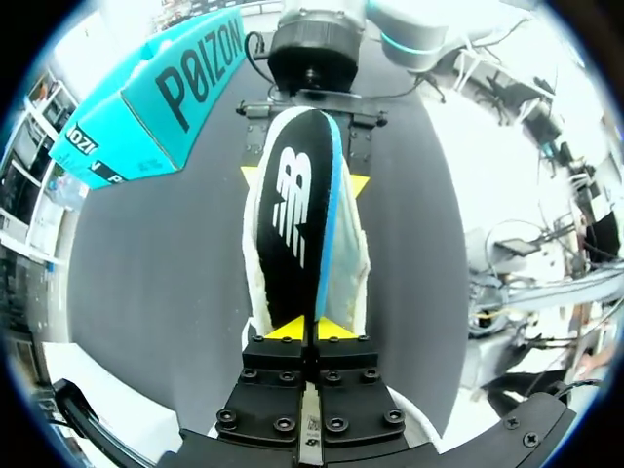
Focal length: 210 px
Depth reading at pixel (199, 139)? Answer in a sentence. Relative to the camera, pixel (199, 139) sits at a depth of 25.3 centimetres.
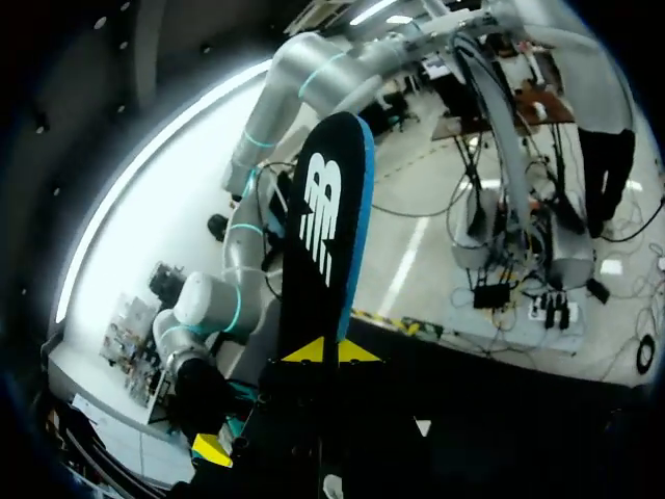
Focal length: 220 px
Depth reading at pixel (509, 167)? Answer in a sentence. Relative to the camera, pixel (509, 167) sits at a depth of 52.5 centimetres.
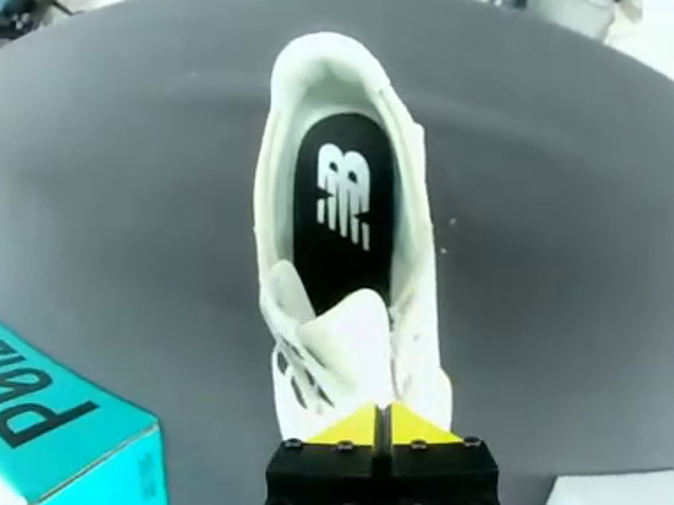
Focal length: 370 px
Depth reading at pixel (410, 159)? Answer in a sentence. Relative to the camera, pixel (410, 159) sits at a depth of 16.1 centimetres.
